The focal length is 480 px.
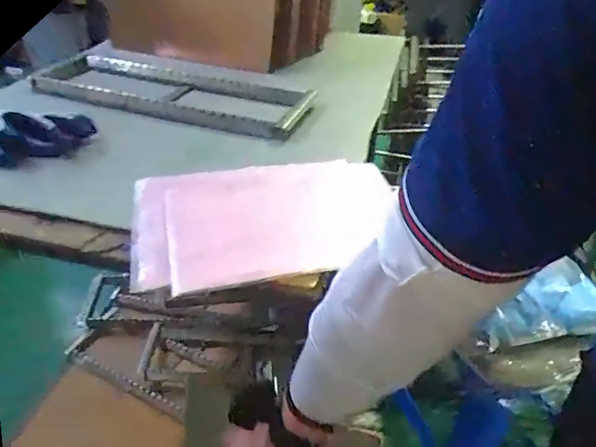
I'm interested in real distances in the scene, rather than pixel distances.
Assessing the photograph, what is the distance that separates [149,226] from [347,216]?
25.7cm

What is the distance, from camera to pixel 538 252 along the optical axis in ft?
0.810

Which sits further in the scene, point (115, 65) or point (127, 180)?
point (115, 65)

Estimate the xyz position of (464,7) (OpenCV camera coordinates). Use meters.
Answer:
(0.145, -0.188, 0.415)

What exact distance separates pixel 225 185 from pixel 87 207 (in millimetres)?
325

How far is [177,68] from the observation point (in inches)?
41.99

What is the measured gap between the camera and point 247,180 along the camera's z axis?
0.668 metres

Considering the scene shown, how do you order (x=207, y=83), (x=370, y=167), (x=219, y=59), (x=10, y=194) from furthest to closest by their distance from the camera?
(x=219, y=59) > (x=207, y=83) > (x=10, y=194) > (x=370, y=167)

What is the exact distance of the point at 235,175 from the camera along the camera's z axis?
66.7cm

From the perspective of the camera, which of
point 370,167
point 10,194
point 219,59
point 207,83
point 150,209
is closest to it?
point 150,209

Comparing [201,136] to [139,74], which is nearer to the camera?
[201,136]

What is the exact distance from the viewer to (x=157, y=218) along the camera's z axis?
22.79 inches

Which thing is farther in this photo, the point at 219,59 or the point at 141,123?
the point at 219,59

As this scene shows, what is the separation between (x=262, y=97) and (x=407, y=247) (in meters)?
0.741

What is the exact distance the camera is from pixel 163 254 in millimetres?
587

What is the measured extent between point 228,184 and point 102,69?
60.9cm

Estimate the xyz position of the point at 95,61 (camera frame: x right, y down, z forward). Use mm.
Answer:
(-455, -364, 1071)

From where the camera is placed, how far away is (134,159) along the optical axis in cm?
80.9

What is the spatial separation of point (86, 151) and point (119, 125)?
8.0 cm

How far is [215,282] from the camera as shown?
0.506m

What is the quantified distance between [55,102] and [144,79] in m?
0.201

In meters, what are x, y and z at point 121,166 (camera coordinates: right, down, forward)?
(-0.298, -0.095, 0.804)

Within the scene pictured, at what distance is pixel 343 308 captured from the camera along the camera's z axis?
1.087 ft
